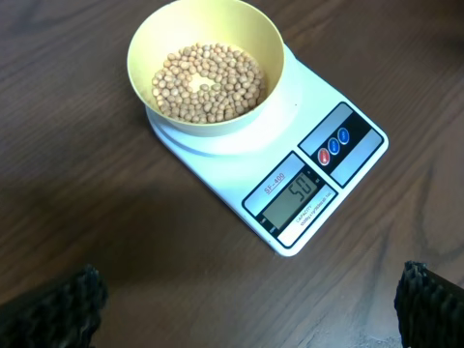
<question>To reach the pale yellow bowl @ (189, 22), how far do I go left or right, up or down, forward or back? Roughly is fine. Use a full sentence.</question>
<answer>The fingertips need to go 2 in to the left, 3 in up and 9 in forward.</answer>
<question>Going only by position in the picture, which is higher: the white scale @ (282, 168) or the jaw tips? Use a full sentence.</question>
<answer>The white scale @ (282, 168) is higher in the picture.</answer>
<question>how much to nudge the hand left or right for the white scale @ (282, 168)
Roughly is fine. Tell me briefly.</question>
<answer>Close to 1 in to the right.</answer>
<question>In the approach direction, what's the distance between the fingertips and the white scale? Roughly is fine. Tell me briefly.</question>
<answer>Estimated 7 in.</answer>
